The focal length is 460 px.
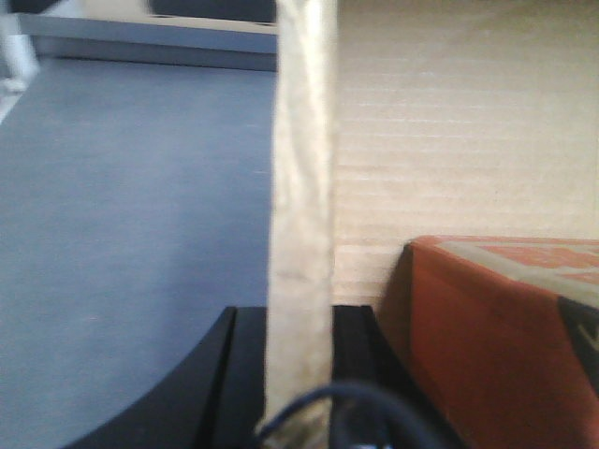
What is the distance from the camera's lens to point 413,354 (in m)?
0.23

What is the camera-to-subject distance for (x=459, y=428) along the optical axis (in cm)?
18.3

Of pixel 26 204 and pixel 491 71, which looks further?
pixel 26 204

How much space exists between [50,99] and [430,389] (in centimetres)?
78.4

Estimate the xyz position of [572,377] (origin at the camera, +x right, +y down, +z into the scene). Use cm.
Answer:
(7.4, 4.5, 12.2)

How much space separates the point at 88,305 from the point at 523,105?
0.46 meters

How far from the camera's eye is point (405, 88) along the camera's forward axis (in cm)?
22.6

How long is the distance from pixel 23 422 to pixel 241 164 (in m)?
0.42

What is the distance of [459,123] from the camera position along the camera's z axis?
0.24m

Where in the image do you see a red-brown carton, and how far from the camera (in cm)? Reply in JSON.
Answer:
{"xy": [496, 338], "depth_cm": 15.2}

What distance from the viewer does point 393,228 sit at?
234 millimetres

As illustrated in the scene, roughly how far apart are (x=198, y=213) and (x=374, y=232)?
0.43 m

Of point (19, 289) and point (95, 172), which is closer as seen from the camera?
point (19, 289)

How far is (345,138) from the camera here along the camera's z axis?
224mm

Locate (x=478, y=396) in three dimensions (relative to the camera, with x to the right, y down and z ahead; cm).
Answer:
(6.9, 7.0, 17.0)

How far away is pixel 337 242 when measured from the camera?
0.23 metres

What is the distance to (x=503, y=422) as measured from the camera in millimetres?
157

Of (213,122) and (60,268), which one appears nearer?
(60,268)
